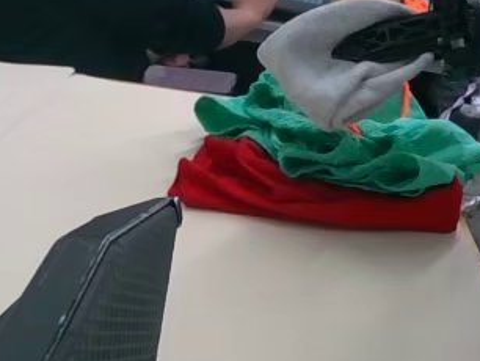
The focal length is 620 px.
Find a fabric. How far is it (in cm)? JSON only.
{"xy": [232, 178], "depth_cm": 48.1}
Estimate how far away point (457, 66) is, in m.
0.384
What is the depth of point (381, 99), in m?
0.392
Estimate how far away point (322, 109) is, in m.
0.391
